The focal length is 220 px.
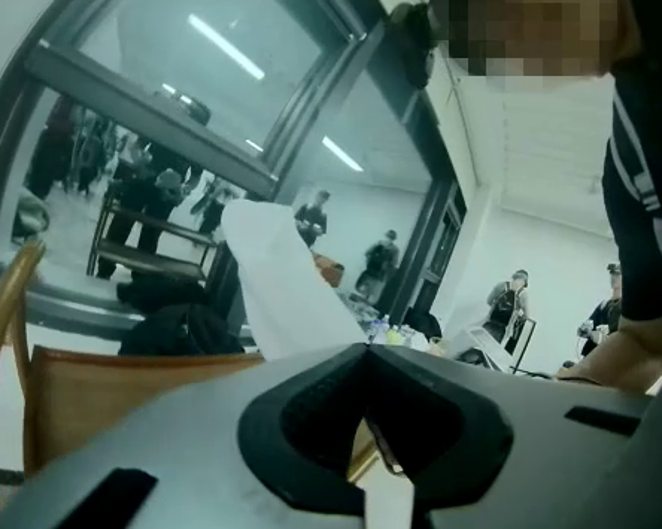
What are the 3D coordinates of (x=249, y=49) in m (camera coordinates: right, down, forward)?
(-0.332, -0.775, 0.601)

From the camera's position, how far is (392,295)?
215.6 cm

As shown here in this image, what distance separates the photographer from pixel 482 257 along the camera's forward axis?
3044 millimetres

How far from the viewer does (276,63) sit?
685mm

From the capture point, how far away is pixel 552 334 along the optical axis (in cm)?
229.1

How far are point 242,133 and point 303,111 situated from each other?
0.25 metres

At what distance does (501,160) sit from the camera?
2.18 metres

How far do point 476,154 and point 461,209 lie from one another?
718mm

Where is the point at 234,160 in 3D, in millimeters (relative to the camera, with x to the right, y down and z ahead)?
(-310, -319, 642)

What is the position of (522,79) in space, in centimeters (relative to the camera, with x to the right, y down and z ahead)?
(160.0, -155.2, 110.3)

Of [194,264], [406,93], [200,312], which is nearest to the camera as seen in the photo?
[200,312]

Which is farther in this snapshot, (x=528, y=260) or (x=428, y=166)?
(x=528, y=260)

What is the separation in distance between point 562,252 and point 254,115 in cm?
411.3

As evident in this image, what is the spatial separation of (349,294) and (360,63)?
159.9 cm

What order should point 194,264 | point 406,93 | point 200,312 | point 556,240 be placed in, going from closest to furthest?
point 200,312, point 194,264, point 406,93, point 556,240

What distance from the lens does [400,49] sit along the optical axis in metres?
0.85

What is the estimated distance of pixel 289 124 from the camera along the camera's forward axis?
0.76 meters

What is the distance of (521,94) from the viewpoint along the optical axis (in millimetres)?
1250

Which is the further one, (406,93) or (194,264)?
(406,93)

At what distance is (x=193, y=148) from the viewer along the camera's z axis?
0.55 meters

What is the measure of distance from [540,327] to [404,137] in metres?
3.23

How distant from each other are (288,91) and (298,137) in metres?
0.25
